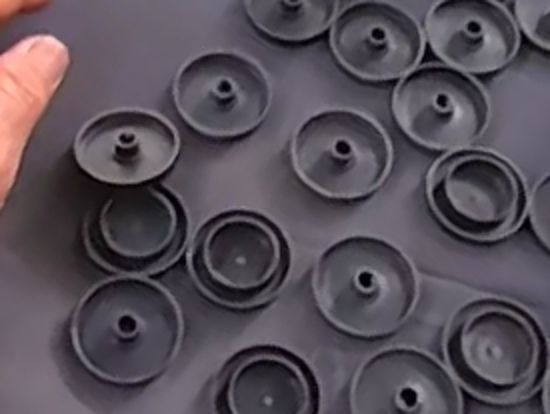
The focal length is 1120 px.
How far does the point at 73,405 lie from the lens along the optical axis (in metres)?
0.339

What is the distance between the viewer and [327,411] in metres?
0.348

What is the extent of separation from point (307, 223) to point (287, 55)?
2.63 inches

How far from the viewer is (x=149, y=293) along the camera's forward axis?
1.167 feet

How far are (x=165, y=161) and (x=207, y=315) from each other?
0.053 m

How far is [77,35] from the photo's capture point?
392 millimetres

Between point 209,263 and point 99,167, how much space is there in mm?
50

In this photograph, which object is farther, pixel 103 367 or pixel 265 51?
pixel 265 51

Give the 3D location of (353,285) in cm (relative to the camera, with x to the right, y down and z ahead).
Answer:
(2.5, 2.5, 36.1)

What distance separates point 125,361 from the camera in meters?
0.348

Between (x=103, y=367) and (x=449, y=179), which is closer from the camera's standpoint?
(x=103, y=367)

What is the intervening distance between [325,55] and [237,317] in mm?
104

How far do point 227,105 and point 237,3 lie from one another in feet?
0.147

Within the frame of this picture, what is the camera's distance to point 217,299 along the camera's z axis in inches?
14.19

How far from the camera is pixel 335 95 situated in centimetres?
39.4

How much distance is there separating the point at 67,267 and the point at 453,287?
125mm

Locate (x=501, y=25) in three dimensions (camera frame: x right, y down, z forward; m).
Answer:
(0.083, -0.067, 0.412)

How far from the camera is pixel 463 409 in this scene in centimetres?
35.2

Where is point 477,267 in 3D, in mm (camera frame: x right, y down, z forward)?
(66, 19, 373)

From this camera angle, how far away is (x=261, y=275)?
363 mm
